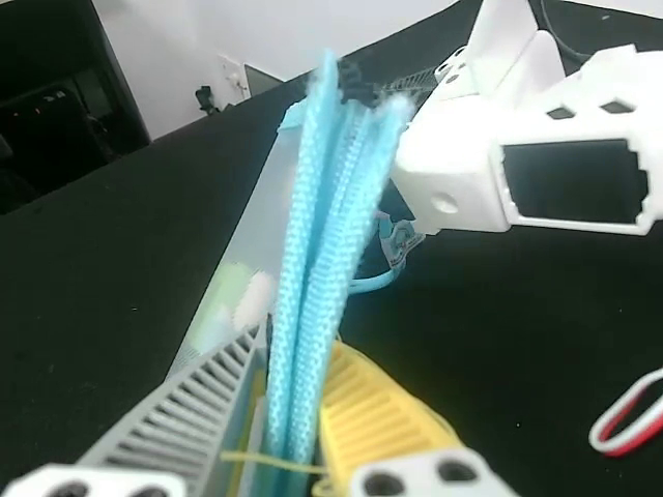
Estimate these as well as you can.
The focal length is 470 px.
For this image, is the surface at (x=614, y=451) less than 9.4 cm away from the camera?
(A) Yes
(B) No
B

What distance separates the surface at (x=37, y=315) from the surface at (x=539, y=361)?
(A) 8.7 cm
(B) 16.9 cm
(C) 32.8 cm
C

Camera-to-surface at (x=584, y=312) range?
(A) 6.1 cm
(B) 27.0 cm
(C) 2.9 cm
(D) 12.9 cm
B

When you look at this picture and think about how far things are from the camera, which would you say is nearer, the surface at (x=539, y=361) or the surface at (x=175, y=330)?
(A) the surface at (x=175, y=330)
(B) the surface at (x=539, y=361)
B

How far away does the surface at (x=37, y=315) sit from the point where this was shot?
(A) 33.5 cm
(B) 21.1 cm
A

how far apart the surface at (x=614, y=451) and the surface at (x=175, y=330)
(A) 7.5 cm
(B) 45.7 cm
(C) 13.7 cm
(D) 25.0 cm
D

